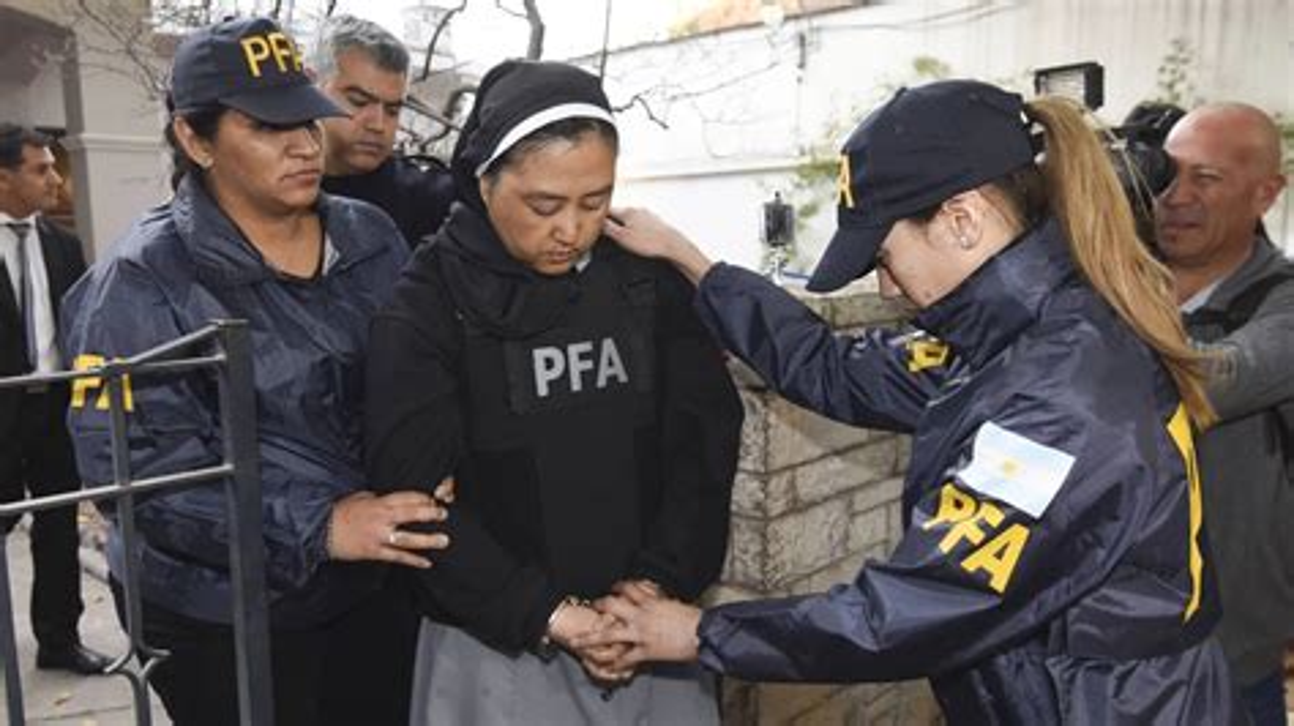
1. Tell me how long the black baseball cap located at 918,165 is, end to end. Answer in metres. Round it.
It's 0.3 m long.
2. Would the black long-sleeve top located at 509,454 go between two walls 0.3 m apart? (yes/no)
No.
